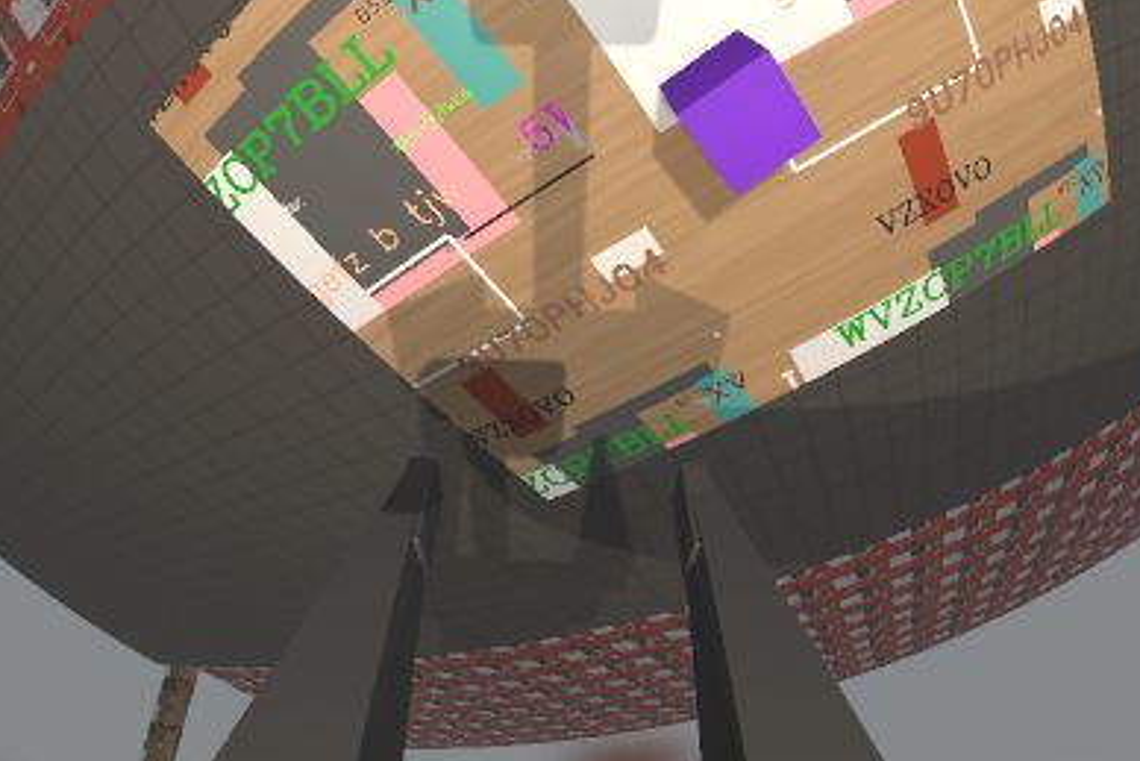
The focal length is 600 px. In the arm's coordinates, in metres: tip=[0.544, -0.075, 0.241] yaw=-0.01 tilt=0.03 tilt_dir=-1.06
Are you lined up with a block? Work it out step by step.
Block: at (741, 110)
Where the gripper would land: (557, 206)
Gap right in the image ≈ 0.064 m
Gap up in the image ≈ 0.061 m
Image right, in the arm's axes = (cos(yaw), sin(yaw)) = (cos(-0.01), sin(-0.01)) = (1.000, -0.010)
Image up, in the arm's axes = (-sin(yaw), cos(yaw)) = (0.010, 1.000)
Move = gap right × image right + gap up × image up = 0.064 × (1.000, -0.010) + 0.061 × (0.010, 1.000) = (0.065, 0.060) m
Goal = tip + move = (0.544, -0.075) + (0.065, 0.060) = (0.609, -0.015) m
Distance to move = √(0.065² + 0.060²) = 0.088 m
Lined up (within 0.02 m)? 0.088 ≥ 0.02, so no
